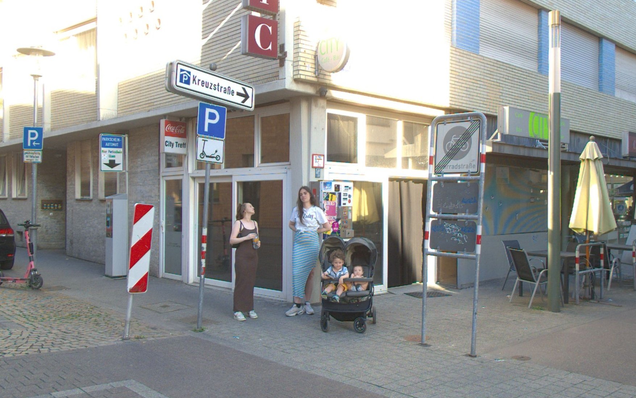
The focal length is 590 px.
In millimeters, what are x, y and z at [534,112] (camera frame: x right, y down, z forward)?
(4255, -1619, 11464)

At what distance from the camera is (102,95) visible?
1296cm

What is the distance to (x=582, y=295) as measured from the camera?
1047 centimetres

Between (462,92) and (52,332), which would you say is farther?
(462,92)

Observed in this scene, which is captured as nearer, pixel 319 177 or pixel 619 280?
pixel 319 177

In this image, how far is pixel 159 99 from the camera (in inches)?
465

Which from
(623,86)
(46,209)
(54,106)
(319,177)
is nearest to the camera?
(319,177)

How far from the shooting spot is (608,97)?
15.6 metres

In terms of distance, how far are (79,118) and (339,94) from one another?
8636mm

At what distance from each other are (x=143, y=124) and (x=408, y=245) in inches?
236

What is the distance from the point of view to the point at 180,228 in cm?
1186

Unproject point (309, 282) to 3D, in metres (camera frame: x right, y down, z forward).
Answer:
(-0.12, 1.13, 8.40)

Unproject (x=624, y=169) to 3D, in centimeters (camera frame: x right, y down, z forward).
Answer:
(870, -80, 1658)

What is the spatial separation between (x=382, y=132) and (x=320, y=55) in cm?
2023

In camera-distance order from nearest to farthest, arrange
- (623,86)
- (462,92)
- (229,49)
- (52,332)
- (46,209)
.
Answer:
(52,332) → (229,49) → (462,92) → (623,86) → (46,209)

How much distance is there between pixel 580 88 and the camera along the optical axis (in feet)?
47.4

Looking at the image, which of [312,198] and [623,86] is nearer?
[312,198]

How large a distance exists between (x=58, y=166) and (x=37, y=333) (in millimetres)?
12954

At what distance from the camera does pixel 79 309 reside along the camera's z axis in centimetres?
903

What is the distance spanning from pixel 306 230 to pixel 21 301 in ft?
16.5

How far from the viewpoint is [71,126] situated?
1489 centimetres

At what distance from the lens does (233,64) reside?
996 centimetres

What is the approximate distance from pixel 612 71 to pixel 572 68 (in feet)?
7.42
